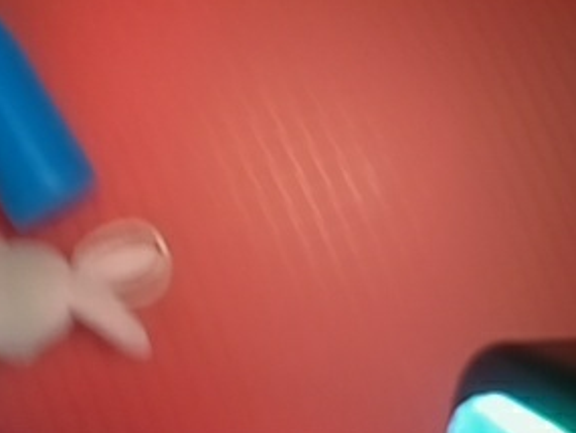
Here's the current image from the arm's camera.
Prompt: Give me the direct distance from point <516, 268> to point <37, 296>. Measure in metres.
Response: My estimate is 0.179 m.

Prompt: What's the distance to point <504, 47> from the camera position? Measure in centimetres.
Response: That's 27.3 cm.

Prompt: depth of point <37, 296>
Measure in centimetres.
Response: Estimated at 20.9 cm.

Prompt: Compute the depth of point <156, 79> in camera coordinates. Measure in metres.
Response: About 0.248 m.

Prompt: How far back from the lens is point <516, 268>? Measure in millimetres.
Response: 268 mm or so.

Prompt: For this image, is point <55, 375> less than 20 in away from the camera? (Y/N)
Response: Y

